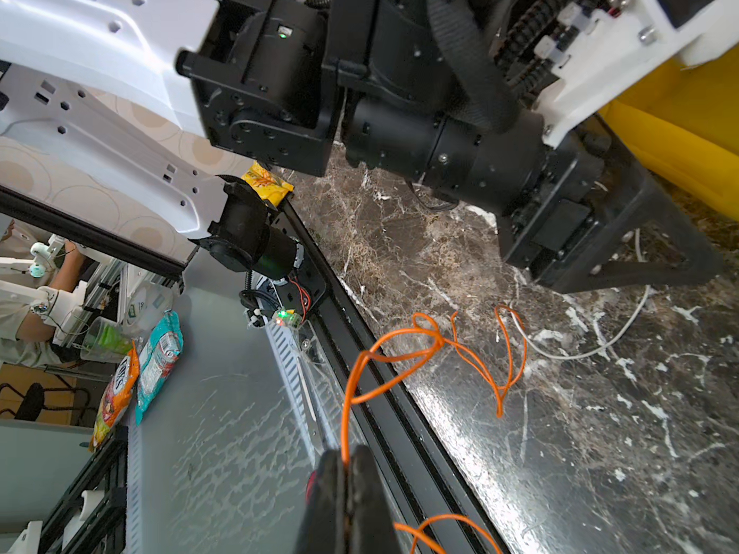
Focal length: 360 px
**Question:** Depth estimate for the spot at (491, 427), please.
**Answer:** about 29.1 centimetres

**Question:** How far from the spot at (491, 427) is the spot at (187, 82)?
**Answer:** about 29.6 centimetres

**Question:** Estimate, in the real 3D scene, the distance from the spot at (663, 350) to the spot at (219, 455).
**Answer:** about 48.5 centimetres

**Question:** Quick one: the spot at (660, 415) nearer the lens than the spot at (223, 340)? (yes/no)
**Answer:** yes

